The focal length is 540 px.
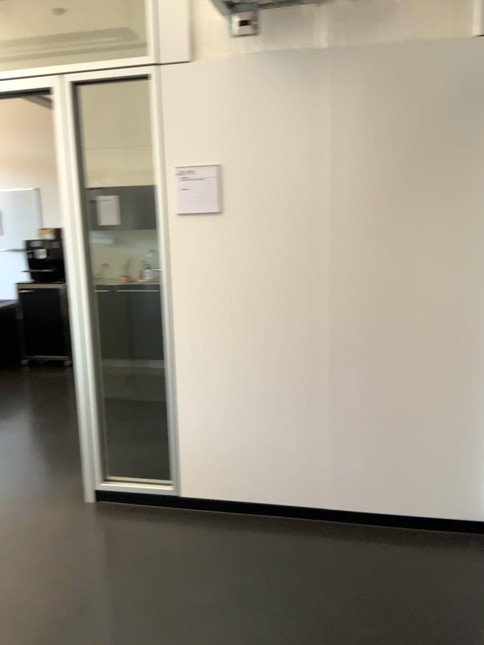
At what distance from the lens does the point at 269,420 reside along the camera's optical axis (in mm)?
2600

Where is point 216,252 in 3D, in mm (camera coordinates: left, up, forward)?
(122, 319, 2512)

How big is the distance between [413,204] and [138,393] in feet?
10.3

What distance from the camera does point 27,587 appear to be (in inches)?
86.6

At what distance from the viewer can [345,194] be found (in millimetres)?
2350

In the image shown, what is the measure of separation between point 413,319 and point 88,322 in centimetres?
155

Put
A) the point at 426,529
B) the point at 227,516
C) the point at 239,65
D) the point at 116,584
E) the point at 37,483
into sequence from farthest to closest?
1. the point at 37,483
2. the point at 227,516
3. the point at 426,529
4. the point at 239,65
5. the point at 116,584

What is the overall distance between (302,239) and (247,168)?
1.31ft

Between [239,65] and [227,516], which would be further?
[227,516]

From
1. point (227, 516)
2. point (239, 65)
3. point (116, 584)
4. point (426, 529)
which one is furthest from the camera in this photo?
point (227, 516)

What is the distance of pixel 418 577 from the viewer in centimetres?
221

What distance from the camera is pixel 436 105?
7.26 feet

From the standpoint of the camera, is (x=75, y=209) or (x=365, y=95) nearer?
(x=365, y=95)

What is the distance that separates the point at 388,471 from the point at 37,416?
9.53 ft

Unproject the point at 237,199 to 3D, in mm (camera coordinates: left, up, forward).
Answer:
(27, 550, 2449)

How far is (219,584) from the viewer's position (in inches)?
85.9

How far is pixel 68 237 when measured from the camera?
2637mm

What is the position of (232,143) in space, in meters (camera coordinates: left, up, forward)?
(0.05, 0.79, 2.41)

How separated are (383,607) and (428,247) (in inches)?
56.9

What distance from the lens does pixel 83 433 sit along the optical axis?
2758mm

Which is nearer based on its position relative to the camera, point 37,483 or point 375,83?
point 375,83

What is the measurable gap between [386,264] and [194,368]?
3.34ft

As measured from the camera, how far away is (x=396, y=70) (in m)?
2.22
